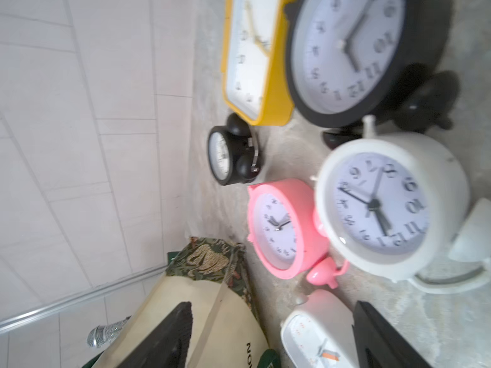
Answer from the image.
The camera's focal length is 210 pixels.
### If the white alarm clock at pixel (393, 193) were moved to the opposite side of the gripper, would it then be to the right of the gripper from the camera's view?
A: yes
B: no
B

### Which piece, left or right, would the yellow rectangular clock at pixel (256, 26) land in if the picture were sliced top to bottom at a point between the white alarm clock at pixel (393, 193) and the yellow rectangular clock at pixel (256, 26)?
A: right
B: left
B

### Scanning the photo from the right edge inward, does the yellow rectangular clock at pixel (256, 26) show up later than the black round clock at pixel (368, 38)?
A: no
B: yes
B

